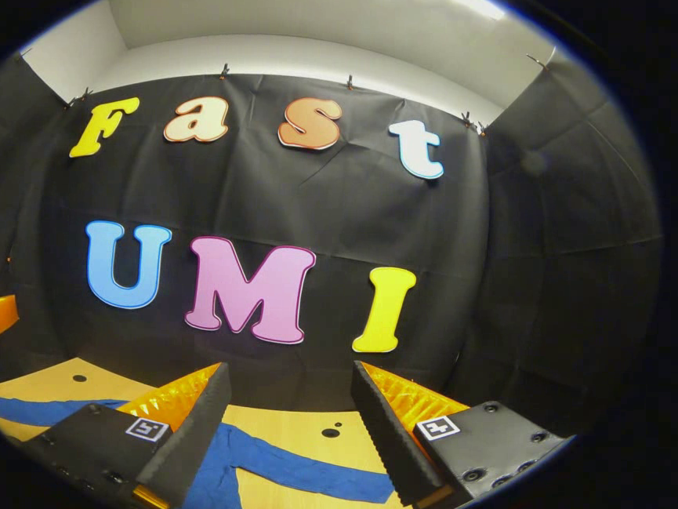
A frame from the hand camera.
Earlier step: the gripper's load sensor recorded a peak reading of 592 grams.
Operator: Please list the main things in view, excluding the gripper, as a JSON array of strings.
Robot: ["colourful cut-out letters", "black fabric backdrop", "clips", "blue garment", "wooden table"]
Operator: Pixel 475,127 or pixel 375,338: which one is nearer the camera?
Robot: pixel 375,338
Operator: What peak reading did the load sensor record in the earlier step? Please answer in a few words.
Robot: 592 grams
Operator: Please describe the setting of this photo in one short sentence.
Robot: The setting is an indoor workspace with a light wooden surface in front of black hanging fabric.
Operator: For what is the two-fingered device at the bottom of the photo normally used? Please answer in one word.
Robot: Grasping
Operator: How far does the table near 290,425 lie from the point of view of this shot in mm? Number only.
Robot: 606
